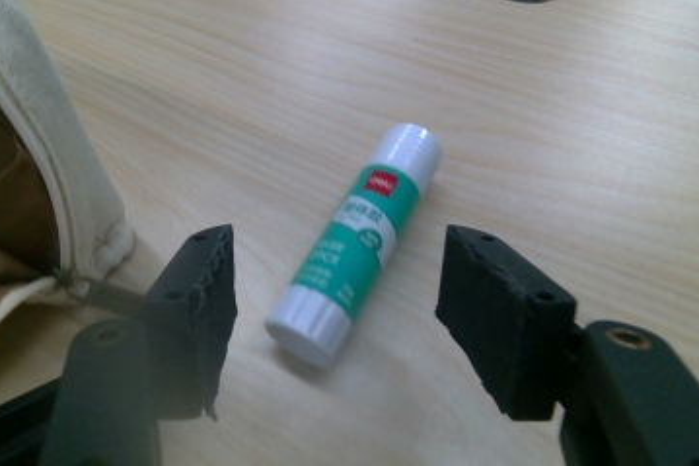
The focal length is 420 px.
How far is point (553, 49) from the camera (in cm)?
23.2
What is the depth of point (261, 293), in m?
0.158
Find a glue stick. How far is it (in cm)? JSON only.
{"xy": [308, 324], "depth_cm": 12.6}
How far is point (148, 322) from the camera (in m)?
0.069
